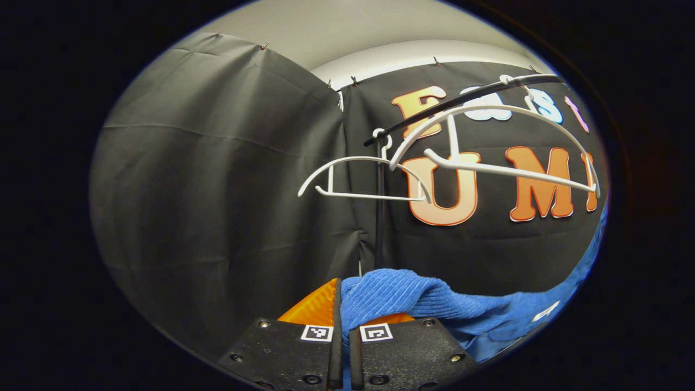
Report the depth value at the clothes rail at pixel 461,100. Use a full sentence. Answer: Along the camera's viewing axis, the clothes rail at pixel 461,100 is 19.4 cm out.
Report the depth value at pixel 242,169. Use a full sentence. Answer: Along the camera's viewing axis, pixel 242,169 is 44.9 cm out.
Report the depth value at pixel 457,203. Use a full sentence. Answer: Along the camera's viewing axis, pixel 457,203 is 54.5 cm out.
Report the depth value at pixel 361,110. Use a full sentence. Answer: Along the camera's viewing axis, pixel 361,110 is 84.4 cm out.
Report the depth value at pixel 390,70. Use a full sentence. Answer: Along the camera's viewing axis, pixel 390,70 is 75.6 cm out.
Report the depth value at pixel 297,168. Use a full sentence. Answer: Along the camera's viewing axis, pixel 297,168 is 63.8 cm out.
